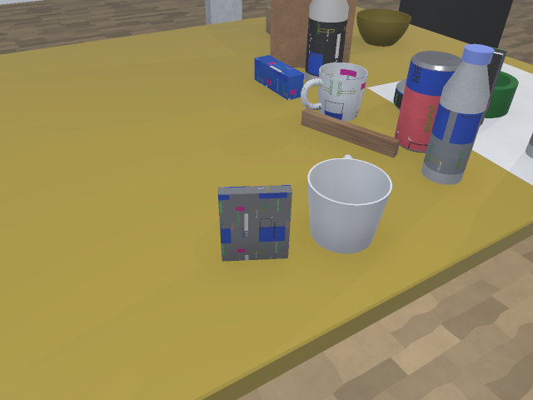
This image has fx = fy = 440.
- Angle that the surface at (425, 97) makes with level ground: 90 degrees
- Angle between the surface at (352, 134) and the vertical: 0 degrees
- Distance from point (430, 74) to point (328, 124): 15 cm
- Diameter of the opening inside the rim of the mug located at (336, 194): 8 cm
